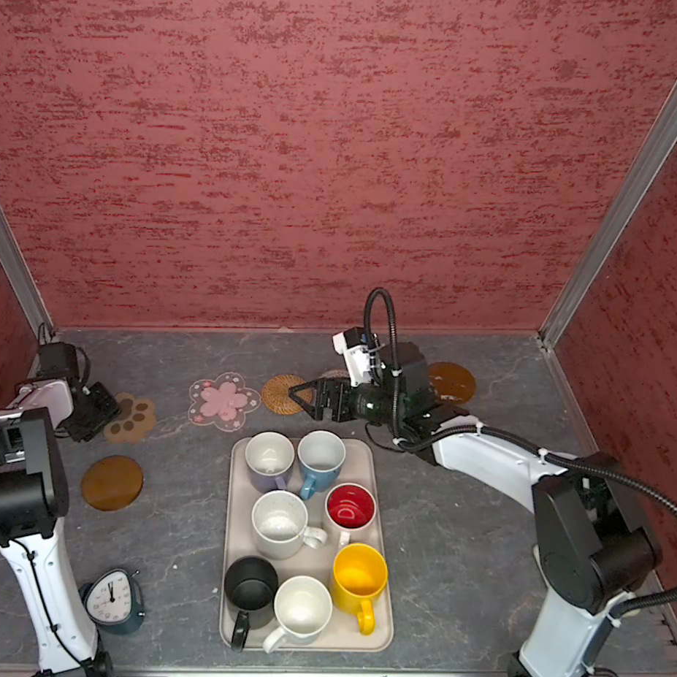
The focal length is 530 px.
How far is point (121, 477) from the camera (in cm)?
100.6
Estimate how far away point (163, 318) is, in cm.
125.2
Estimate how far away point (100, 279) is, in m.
1.166
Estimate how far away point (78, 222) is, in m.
1.050
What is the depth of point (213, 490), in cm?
98.4
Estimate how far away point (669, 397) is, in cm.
90.2
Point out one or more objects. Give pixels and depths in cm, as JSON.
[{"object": "blue mug", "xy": [322, 454], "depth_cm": 95.7}, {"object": "white mug purple outside", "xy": [269, 456], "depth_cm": 98.9}, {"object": "brown wicker round coaster", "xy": [276, 396], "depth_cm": 111.4}, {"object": "pink flower coaster", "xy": [223, 402], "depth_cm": 111.3}, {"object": "brown glossy round coaster", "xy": [450, 381], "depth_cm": 113.6}, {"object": "white mug front", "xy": [302, 605], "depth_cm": 84.1}]
